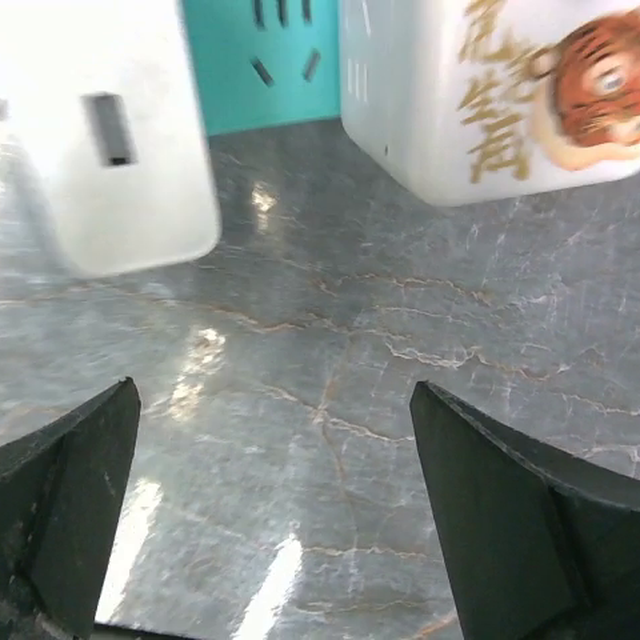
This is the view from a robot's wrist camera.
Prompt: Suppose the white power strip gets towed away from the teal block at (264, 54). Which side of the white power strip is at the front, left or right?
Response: Left.

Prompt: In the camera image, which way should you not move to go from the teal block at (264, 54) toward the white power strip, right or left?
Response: Right.

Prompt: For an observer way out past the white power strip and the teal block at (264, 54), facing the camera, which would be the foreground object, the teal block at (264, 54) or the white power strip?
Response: The teal block.

